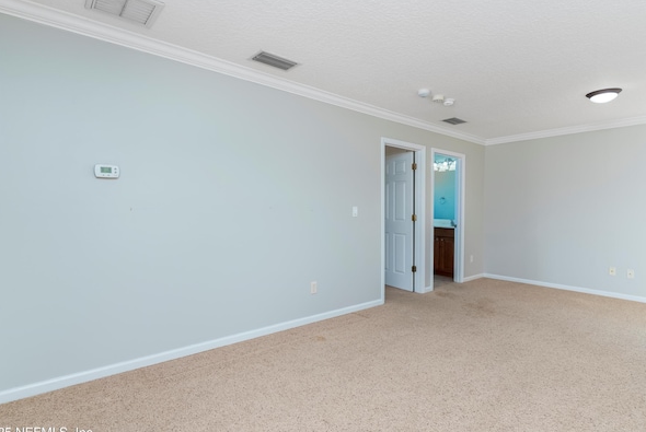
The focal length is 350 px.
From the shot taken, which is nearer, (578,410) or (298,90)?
(578,410)

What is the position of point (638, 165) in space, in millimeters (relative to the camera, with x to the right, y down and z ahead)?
(4065, -647, 4470)

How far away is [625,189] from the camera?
4564mm

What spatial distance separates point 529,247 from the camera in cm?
546

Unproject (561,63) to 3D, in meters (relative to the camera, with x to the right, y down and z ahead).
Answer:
(1.95, -1.24, 2.84)

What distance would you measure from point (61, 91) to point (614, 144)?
6.09m

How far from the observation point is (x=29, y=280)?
7.05ft

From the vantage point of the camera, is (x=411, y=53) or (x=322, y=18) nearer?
(x=322, y=18)

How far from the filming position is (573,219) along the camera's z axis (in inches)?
197

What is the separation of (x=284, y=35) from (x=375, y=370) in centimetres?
250

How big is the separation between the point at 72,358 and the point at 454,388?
255 centimetres

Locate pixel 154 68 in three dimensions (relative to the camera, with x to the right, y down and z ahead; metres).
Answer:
(-1.27, -1.12, 2.62)

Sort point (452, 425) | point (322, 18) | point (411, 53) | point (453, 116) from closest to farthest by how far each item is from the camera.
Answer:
point (452, 425), point (322, 18), point (411, 53), point (453, 116)

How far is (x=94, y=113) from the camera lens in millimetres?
2367

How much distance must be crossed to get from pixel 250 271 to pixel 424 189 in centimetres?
279

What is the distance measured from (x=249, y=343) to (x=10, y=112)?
233 cm

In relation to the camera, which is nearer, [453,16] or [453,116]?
[453,16]

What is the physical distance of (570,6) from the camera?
2076mm

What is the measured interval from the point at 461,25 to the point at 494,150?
13.4 feet

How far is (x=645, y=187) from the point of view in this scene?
442 cm

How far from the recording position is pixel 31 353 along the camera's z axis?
2.16 meters

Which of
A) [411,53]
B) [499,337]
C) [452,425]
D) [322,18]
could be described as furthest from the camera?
[499,337]

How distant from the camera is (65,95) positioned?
2.26m
